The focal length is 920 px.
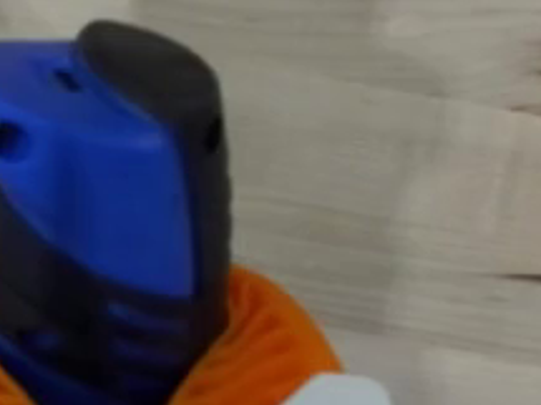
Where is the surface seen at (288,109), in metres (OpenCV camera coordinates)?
(0.005, -0.033, 0.332)

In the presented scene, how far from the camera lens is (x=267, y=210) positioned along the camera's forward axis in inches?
13.36

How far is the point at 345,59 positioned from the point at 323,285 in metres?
0.08

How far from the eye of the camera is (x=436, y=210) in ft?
1.15

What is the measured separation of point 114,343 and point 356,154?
0.20 m

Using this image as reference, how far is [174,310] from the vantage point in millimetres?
154

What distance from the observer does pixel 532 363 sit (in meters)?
0.37

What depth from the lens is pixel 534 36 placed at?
0.34 meters

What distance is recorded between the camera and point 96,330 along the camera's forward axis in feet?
0.50

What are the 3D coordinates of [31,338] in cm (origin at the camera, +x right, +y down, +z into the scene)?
(-4.1, 2.3, 15.3)

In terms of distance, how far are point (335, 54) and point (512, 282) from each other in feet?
0.36

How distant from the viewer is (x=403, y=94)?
33.9 cm

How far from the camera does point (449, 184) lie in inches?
13.76

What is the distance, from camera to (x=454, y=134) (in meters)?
0.34

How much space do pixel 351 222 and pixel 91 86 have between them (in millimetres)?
204

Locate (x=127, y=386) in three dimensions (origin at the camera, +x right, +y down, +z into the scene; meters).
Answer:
(-0.024, 0.032, 0.156)

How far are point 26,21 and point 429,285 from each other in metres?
0.17
